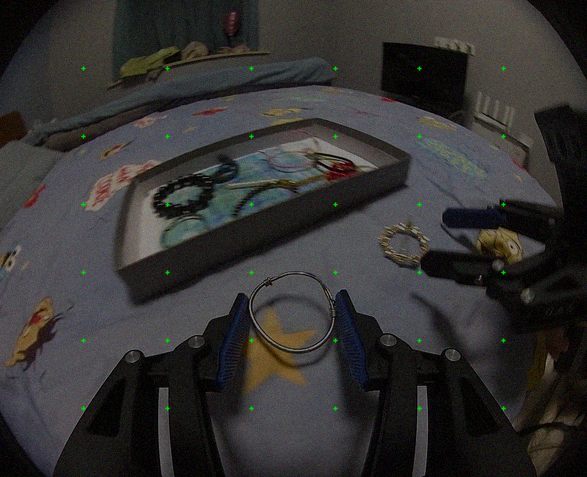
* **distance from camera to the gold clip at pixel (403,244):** 0.162 metres
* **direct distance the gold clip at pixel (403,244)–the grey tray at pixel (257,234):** 0.112 metres
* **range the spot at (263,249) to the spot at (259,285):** 0.038 metres
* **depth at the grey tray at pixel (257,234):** 0.161 metres
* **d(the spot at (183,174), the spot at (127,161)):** 0.240 metres
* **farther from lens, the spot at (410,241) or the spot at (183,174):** the spot at (183,174)
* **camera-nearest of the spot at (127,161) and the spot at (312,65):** the spot at (127,161)
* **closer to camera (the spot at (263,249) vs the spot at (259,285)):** the spot at (259,285)
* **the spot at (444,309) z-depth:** 0.128 metres
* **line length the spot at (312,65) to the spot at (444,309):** 1.366 metres
